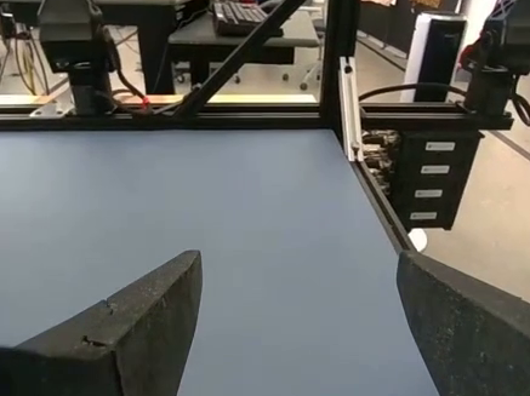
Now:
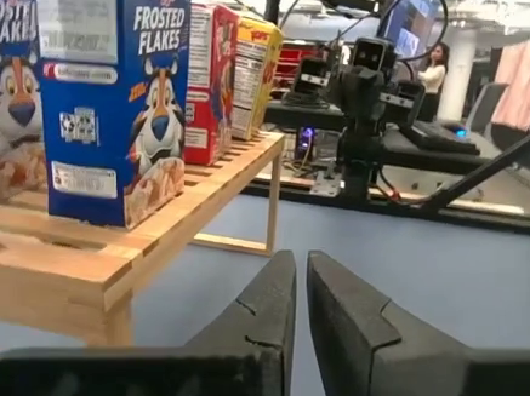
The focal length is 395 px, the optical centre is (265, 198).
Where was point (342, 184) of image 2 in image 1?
[72, 99]
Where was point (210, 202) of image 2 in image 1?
out of view
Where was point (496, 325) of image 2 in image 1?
hidden
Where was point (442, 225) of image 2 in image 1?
[201, 133]
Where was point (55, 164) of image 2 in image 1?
out of view
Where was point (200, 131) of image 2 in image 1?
out of view
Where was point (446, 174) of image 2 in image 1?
[253, 64]
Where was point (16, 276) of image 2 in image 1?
out of view
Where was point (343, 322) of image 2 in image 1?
on the gripper
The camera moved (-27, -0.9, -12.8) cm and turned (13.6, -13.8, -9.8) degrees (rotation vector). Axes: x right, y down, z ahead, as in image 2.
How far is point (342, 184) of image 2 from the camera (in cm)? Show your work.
In image 1: (72, 99)
Lens distortion: small
With the camera's turn undone = (72, 99) rotated by (-13.6, 13.8, 9.8) degrees = (193, 178)
Disparity in x = 193 − 342 = -149 px
Pixels from centre = 193 − 265 = -72 px
Depth = (focal length × move right − pixels from centre × move ahead) ÷ disparity = (395 × (-27) − (-72) × (-12.8)) ÷ (-149) = (-10665 − 921.6) ÷ (-149) = -11586.6 ÷ (-149) = 77.8 cm
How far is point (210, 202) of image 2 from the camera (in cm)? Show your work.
In image 1: out of view, so can't triangulate
Depth by eye ≈ 24.9 cm
